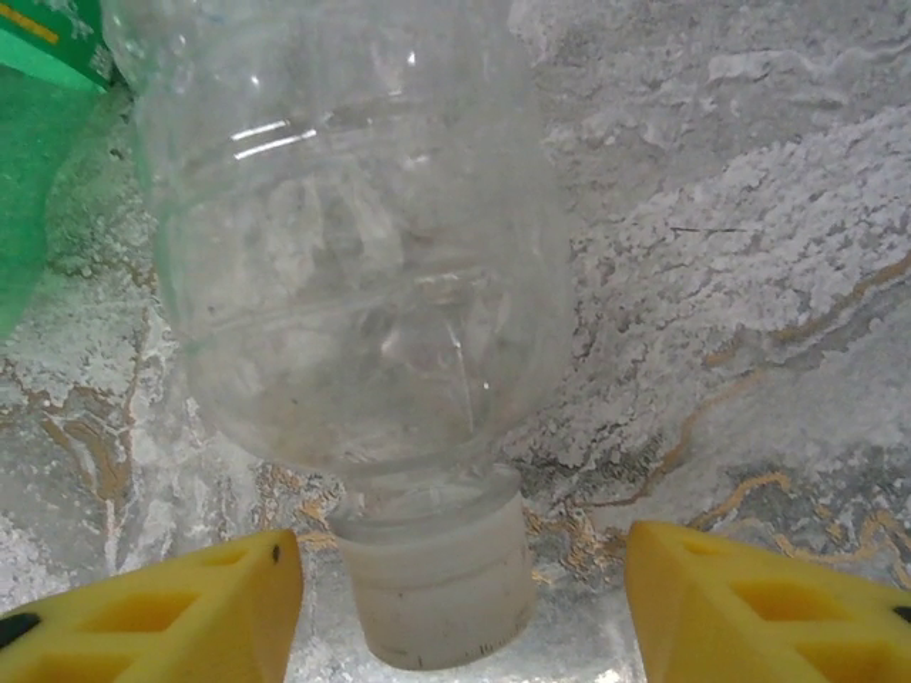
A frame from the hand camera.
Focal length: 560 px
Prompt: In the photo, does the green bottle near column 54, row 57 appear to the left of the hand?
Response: Yes.

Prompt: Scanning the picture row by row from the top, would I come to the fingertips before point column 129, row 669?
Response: Yes.

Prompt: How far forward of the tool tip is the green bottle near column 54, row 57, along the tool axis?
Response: 5.0 centimeters.

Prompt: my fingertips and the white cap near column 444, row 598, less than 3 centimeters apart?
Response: Yes.

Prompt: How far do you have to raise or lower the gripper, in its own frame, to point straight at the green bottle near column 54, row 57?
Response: Up by 7.6 centimeters.

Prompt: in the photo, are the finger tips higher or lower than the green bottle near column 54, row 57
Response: Lower.

